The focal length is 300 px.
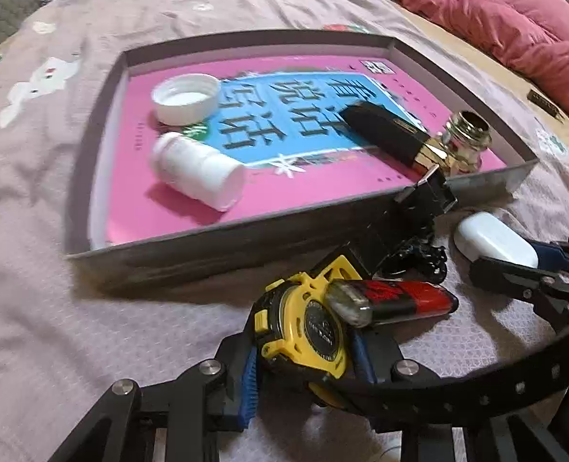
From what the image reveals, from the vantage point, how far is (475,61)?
441mm

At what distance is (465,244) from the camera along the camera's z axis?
150mm

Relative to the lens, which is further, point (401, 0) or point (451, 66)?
point (401, 0)

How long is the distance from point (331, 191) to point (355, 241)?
50 millimetres

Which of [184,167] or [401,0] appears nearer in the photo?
[184,167]

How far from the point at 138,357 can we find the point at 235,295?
0.170 feet

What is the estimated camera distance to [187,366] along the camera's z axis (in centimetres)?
10.6

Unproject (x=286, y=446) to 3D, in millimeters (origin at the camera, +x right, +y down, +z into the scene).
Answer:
(-1, 83, 92)

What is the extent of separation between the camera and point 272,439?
94 millimetres

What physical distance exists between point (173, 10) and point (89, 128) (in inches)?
14.94

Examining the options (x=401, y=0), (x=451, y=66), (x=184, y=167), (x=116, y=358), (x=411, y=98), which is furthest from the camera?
(x=401, y=0)

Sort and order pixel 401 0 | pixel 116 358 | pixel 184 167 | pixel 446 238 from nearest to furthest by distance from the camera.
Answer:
1. pixel 116 358
2. pixel 184 167
3. pixel 446 238
4. pixel 401 0

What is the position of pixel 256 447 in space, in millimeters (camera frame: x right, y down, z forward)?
(-13, 83, 91)

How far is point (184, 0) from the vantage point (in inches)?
15.44

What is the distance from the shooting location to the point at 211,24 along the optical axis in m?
0.33

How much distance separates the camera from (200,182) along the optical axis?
130 millimetres

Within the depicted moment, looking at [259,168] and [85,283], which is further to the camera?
[259,168]

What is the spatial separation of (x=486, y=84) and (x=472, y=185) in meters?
0.32

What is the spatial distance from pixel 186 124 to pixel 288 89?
90 millimetres

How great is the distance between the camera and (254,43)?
0.825ft

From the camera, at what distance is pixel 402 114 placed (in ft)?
0.73

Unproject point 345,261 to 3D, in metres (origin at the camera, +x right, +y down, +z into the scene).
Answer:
(0.024, 0.012, 0.116)

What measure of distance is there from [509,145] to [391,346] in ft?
0.71
